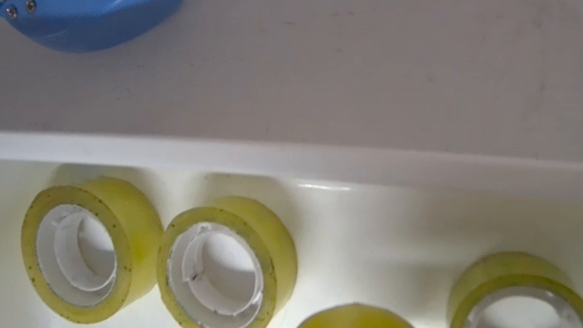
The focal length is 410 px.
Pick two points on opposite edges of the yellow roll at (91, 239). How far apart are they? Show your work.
True size ≈ 4.8 cm
Edges: (80, 183), (107, 317)
Size in the image = √((107 - 80)² + (317 - 183)²) = 137 px
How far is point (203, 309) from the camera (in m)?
0.150
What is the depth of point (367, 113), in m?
0.138
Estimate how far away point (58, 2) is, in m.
0.132
